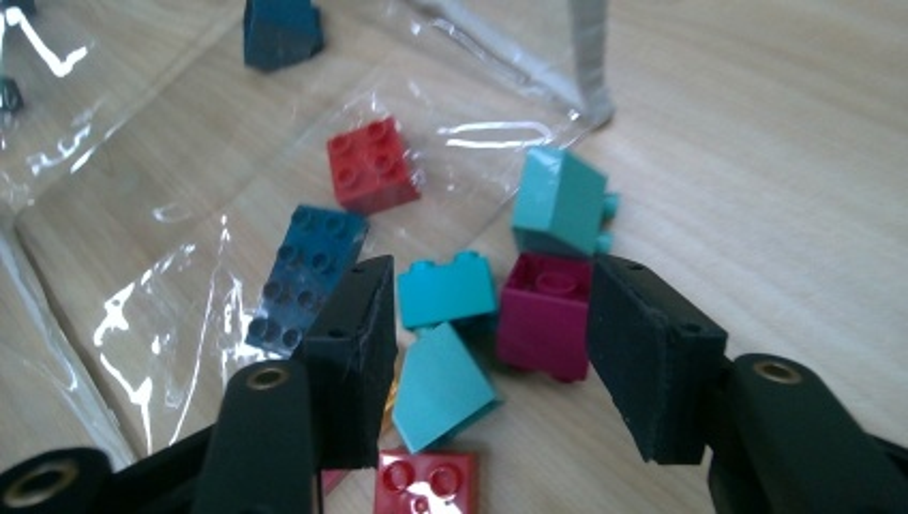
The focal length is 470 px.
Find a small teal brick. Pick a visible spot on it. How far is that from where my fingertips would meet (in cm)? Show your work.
Where the fingertips would meet: at (489, 292), depth ≈ 11.2 cm
Small teal brick: at (446, 390), depth ≈ 14.3 cm
Ahead = object depth − fingertip depth = 14.3 − 11.2 = 3.1 cm
Right of the fingertips ≈ -1.1 cm
Down from the fingertips ≈ 3.3 cm
Total distance = √(ahead² + right² + down²) = √(3.1² + (-1.1)² + 3.3²) = 4.7 cm
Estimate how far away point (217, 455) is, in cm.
5.3
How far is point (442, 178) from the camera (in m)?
0.202
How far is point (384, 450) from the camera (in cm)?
16.9
